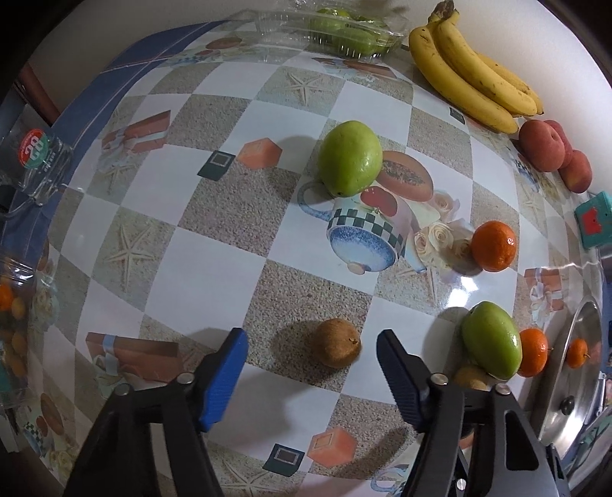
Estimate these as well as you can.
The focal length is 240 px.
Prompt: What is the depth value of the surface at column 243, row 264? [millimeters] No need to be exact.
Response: 135 mm

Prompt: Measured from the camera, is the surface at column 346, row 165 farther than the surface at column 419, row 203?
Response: no

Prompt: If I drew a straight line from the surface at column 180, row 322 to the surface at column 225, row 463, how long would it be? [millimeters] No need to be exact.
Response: 99 mm

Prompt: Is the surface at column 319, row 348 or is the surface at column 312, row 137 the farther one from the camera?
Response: the surface at column 312, row 137

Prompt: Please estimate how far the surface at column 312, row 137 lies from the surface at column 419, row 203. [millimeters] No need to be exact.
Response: 92 mm

